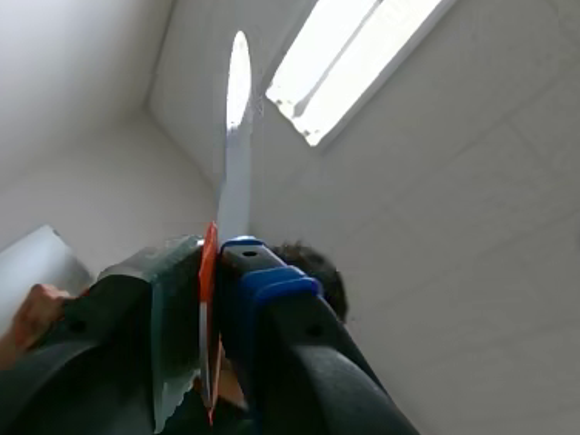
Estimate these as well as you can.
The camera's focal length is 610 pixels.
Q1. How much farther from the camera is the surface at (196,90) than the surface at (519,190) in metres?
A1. Roughly 0.72 meters

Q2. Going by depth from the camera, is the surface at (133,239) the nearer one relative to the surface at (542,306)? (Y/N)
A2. N

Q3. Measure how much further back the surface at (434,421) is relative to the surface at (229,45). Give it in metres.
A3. Roughly 0.44 meters

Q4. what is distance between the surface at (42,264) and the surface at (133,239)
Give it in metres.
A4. Roughly 0.37 meters

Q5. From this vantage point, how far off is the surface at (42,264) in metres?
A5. Roughly 2.36 meters

